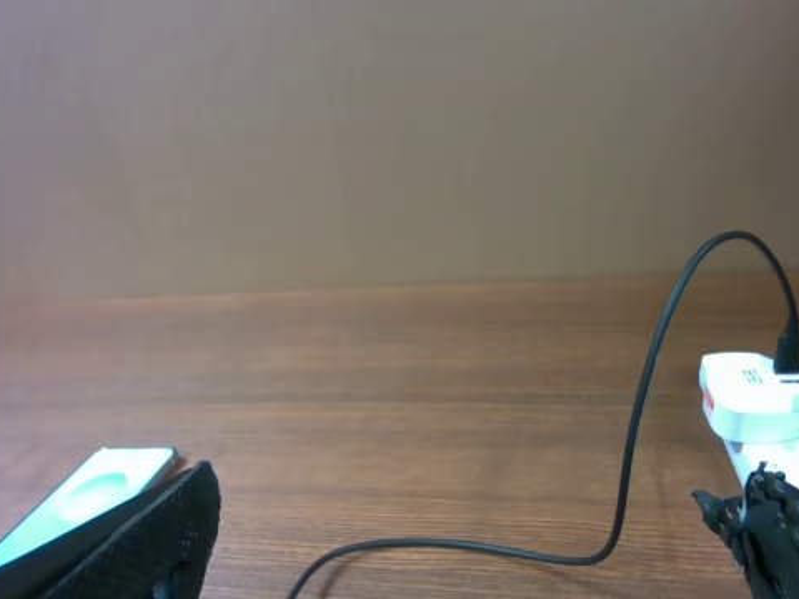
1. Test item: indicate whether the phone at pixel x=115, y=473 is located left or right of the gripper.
left
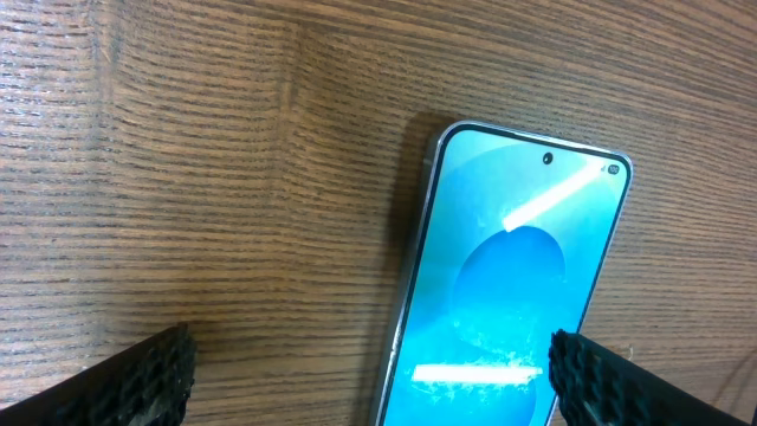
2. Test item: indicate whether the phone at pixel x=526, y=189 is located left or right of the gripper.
right
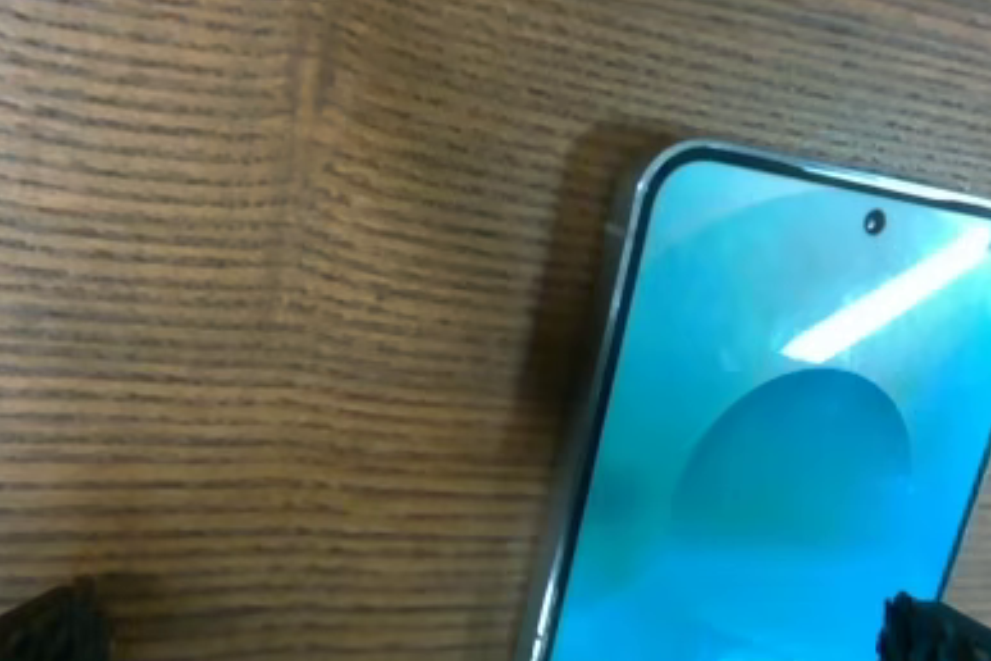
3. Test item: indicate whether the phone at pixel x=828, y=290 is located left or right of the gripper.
right
